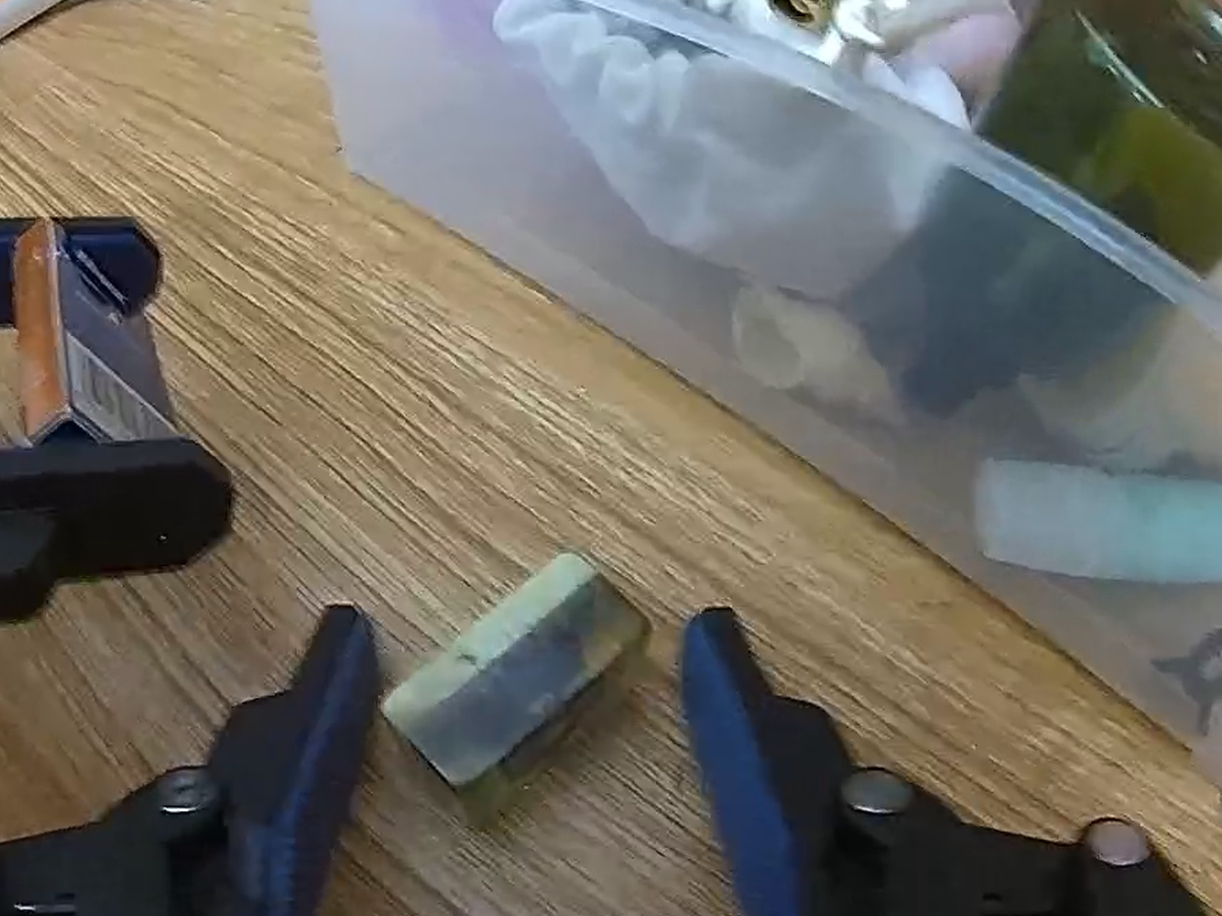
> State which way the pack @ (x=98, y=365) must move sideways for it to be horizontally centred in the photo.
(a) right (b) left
a
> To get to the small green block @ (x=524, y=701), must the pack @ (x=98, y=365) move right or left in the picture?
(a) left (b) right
b
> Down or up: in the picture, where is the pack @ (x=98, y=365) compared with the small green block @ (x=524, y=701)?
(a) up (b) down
a
